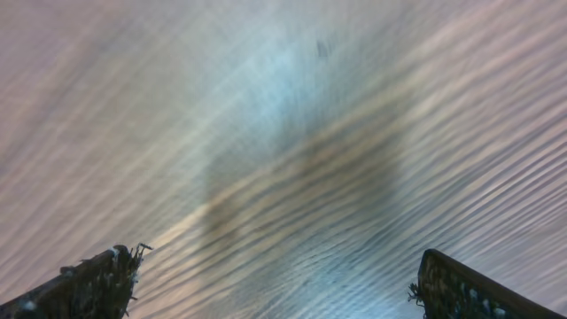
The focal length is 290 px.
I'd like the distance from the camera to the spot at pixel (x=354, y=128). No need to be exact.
Approx. 163 mm.
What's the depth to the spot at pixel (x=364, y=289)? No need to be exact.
Approx. 172 mm.
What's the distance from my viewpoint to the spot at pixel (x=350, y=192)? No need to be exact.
Approx. 167 mm.
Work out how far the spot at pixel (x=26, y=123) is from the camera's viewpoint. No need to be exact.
Approx. 182 mm.
